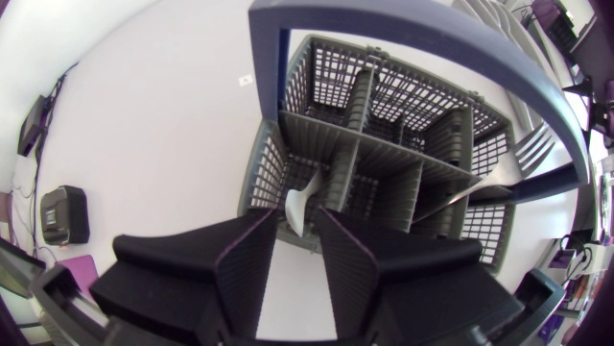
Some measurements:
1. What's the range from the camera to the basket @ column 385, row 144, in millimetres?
Around 134 millimetres.
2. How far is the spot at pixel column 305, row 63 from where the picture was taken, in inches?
Around 6.7 inches.
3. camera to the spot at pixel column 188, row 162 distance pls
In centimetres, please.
Around 25.5 centimetres.
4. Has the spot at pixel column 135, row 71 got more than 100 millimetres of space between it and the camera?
Yes.
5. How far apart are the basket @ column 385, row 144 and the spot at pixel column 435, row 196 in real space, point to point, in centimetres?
Around 8.8 centimetres.
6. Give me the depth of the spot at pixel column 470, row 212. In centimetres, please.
Around 17.4 centimetres.
